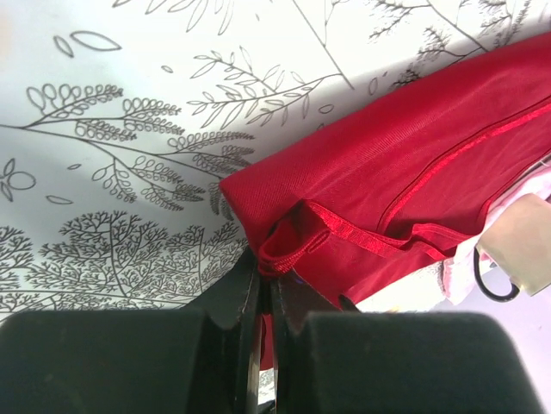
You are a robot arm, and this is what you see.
### How far into the scene is the surface at (x=128, y=254), counting from the camera?
1) 0.196 m
2) 0.121 m
3) 0.515 m
4) 0.318 m
2

### What distance separates the surface at (x=108, y=342) from the camera?
1) 0.031 m
2) 0.046 m
1

### Can you tell how far the surface at (x=325, y=55) is from the camera?
1) 0.238 m
2) 0.156 m
3) 0.363 m
4) 0.103 m
4

### Range to the surface at (x=487, y=113)?
1) 0.257 m
2) 0.170 m
2

### Give me the range from the camera to the surface at (x=52, y=90).
1) 0.011 m
2) 0.020 m
3) 0.072 m
4) 0.038 m
3

### What's the camera depth reading for the surface at (x=206, y=105)?
1) 0.187 m
2) 0.094 m
2

### The surface at (x=174, y=165) — depth?
1) 0.061 m
2) 0.175 m
3) 0.103 m
4) 0.036 m
3

